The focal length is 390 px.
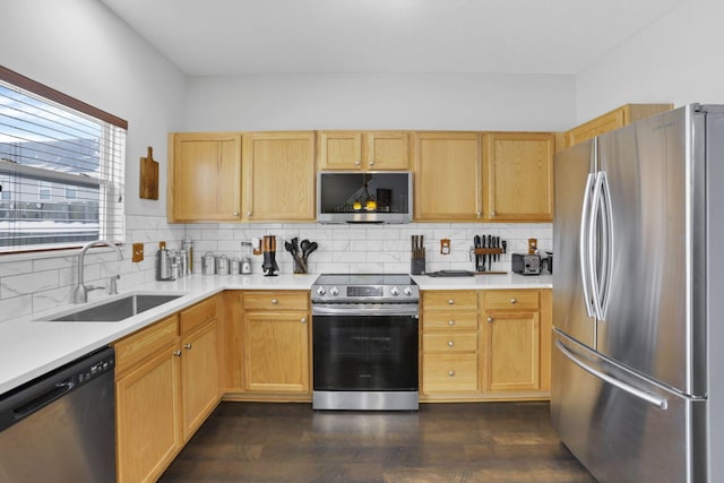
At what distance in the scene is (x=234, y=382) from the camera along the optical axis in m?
2.85

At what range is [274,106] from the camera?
344cm

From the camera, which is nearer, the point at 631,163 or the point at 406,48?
the point at 631,163

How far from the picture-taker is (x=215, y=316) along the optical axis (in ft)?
8.70

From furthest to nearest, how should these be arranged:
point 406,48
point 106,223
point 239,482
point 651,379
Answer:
point 406,48 > point 106,223 > point 239,482 > point 651,379

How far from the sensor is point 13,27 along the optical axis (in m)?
1.78

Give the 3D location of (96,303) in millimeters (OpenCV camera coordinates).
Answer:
(-1458, 342, 2150)

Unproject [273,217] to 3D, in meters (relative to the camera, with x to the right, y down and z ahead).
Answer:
(-0.71, -0.19, 3.15)

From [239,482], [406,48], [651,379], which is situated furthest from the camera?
[406,48]

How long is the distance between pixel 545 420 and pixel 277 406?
1877 mm

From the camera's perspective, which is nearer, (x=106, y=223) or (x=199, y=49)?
(x=106, y=223)

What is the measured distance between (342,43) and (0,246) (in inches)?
93.5

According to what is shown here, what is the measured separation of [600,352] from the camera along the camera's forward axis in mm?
1844

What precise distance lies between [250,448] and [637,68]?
3.59 meters

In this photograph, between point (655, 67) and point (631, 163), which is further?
point (655, 67)

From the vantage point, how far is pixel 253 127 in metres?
3.46

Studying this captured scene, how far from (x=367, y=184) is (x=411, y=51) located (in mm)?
1077

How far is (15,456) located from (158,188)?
227 cm

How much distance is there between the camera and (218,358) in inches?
108

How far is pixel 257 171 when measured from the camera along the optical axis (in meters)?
3.15

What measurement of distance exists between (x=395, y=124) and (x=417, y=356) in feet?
6.42

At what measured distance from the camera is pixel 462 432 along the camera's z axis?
8.16 feet

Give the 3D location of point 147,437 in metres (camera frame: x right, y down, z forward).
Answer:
(-0.98, 0.90, 1.79)
